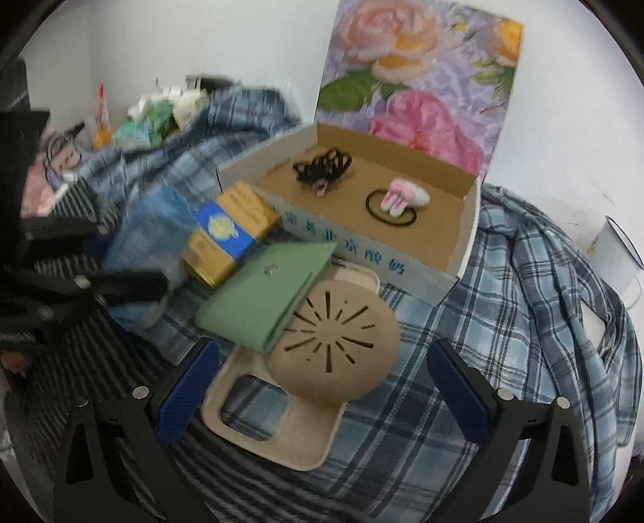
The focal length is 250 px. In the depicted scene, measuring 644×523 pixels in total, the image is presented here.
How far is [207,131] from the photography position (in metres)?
0.354

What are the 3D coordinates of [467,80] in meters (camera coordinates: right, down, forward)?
(0.194, -0.250, 0.211)

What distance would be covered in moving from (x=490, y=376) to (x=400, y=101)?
352mm

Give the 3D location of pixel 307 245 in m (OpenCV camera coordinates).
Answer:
(-0.011, -0.018, 0.188)

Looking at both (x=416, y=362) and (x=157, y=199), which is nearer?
(x=157, y=199)

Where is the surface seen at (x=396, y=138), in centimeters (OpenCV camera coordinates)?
(11.0, -19.1, 31.7)

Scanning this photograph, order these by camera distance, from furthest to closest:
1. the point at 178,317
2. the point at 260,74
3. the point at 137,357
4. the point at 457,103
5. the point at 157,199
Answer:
the point at 260,74
the point at 457,103
the point at 178,317
the point at 137,357
the point at 157,199

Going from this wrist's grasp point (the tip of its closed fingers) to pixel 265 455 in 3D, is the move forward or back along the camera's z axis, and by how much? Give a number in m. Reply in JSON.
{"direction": "back", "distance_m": 0.030}

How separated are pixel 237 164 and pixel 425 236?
0.684 feet

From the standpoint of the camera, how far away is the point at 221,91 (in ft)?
1.397

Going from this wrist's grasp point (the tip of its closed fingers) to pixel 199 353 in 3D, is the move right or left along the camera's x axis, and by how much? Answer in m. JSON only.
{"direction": "left", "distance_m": 0.052}

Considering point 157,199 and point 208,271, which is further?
point 208,271

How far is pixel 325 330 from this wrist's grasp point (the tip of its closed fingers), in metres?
0.009

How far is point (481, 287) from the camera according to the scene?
19.0 cm

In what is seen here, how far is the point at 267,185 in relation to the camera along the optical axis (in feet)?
0.887

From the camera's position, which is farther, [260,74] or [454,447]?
[260,74]

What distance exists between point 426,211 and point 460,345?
15.4cm

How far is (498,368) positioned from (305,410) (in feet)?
0.467

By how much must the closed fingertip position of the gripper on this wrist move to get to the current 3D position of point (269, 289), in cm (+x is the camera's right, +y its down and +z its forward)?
(-3.4, -2.3, 2.6)

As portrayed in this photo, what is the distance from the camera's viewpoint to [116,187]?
0.871ft

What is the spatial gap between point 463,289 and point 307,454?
0.576 ft

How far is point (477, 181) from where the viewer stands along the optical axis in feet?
0.754

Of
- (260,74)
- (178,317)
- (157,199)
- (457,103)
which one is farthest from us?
(260,74)

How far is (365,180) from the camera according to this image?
0.923ft

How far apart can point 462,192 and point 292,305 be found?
0.256 metres

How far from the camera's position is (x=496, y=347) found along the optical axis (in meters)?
0.152

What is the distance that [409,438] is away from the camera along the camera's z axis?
114 mm
